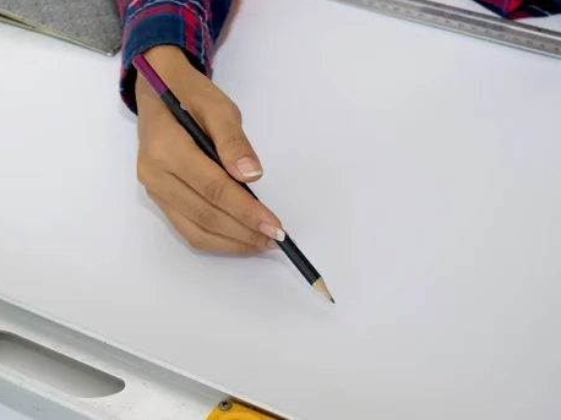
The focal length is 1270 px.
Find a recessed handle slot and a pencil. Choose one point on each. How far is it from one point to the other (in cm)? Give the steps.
Recessed handle slot: at (42, 364), depth ≈ 65.5 cm
Pencil: at (212, 153), depth ≈ 67.4 cm
Offset across the image ≈ 14.0 cm
Depth offset = 67.4 − 65.5 = 1.9 cm
Straight-line distance = √(offset across the image² + depth offset²) = √(14.0² + 1.9²) = 14.1 cm
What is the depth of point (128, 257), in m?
0.685
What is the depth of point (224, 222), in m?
0.667
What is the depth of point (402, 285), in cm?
65.6
